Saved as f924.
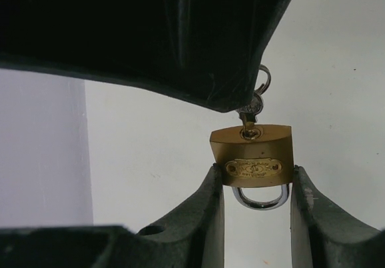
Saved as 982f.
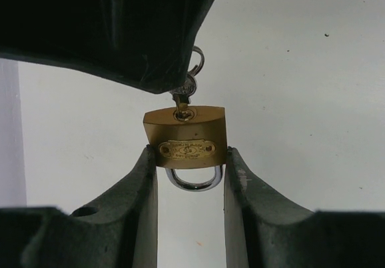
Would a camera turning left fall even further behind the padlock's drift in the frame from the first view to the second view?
no
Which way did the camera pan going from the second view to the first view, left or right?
left
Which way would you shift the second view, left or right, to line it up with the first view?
right
